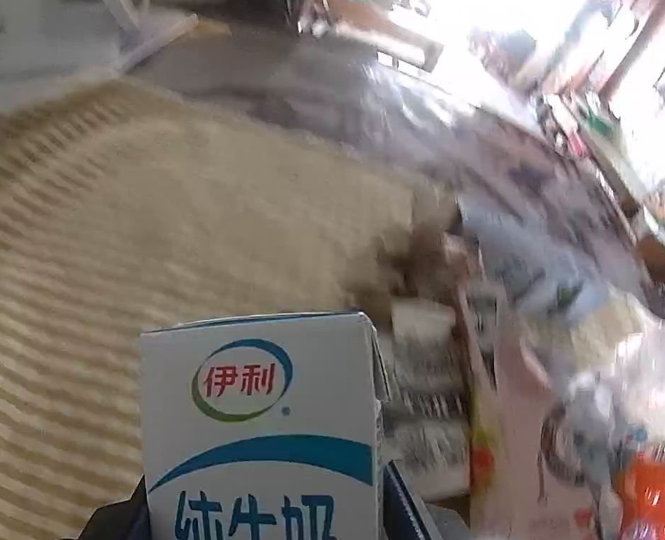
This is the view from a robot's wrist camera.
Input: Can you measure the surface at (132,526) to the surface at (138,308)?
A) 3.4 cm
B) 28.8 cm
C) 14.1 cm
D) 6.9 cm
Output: C
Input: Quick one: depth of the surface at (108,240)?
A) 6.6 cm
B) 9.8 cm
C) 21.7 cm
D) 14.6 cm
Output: C
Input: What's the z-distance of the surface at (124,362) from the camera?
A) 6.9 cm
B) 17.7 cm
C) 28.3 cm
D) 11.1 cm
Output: B
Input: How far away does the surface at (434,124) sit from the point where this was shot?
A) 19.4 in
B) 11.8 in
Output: A
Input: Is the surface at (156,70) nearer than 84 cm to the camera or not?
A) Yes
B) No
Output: A
